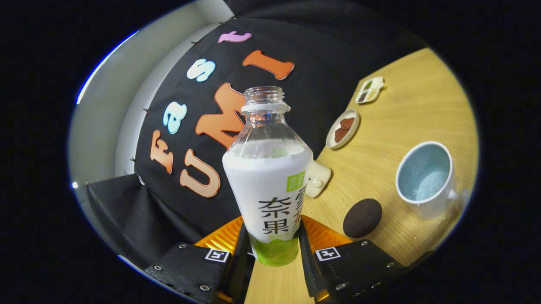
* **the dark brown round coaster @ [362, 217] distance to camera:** 193 mm
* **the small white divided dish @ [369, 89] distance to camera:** 421 mm
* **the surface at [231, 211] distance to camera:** 745 mm
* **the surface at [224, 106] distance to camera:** 656 mm
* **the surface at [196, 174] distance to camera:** 743 mm
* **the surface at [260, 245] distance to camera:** 102 mm
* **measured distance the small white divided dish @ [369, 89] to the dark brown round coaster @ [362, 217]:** 548 mm
